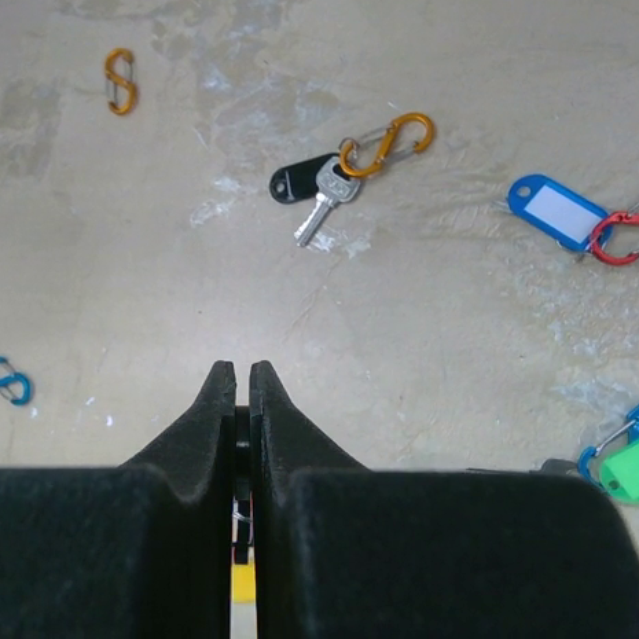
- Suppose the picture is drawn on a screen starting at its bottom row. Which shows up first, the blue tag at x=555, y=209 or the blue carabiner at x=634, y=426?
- The blue carabiner.
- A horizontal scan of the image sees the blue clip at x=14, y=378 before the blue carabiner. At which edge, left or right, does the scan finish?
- Right.
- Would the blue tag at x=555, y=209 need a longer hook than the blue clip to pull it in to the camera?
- No.
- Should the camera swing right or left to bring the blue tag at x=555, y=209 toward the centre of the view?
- Right.
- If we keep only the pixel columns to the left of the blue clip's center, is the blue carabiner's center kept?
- No.
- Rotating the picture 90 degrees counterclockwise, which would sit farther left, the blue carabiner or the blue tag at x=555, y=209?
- The blue tag.
